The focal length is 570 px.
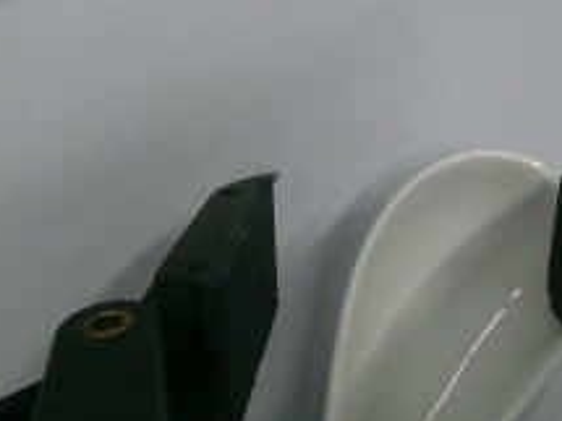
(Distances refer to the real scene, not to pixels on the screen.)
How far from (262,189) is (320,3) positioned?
0.235 feet

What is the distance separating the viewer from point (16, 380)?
0.110 m

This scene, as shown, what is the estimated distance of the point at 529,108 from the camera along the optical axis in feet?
0.438

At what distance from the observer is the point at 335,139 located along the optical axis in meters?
0.129

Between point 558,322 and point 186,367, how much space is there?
0.065 metres

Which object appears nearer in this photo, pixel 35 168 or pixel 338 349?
pixel 338 349

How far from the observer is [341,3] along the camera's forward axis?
0.143 m

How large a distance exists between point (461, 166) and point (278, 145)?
0.138ft

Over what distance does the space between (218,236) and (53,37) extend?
0.275 ft

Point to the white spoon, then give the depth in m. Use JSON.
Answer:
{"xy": [440, 328], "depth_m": 0.097}

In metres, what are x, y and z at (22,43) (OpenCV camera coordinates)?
(-0.058, -0.038, 0.136)

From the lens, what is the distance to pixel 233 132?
0.423ft

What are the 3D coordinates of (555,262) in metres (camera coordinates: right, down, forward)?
(0.046, 0.009, 0.090)

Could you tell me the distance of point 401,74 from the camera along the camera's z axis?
0.136 m

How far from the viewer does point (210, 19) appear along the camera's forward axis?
14.0 cm

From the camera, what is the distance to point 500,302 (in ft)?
0.321

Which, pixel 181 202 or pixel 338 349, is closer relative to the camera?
pixel 338 349

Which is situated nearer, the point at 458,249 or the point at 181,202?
the point at 458,249
